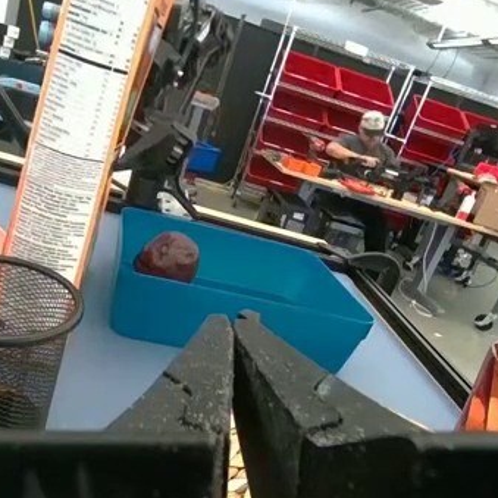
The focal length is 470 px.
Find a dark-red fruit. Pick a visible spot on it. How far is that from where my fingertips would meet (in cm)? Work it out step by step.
Where the fingertips would meet: pixel (226, 330), depth: about 10.9 cm
Dark-red fruit: pixel (171, 254), depth: about 52.2 cm
Ahead = object depth - fingertip depth = 52.2 - 10.9 = 41.3 cm
Right of the fingertips: about -2.1 cm
Down from the fingertips: about -1.3 cm
Total distance = sqrt(ahead^2 + right^2 + down^2) = sqrt(41.3^2 + (-2.1)^2 + (-1.3)^2) = 41.4 cm
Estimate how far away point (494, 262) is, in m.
3.53
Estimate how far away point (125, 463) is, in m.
0.03
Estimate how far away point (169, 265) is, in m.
0.52
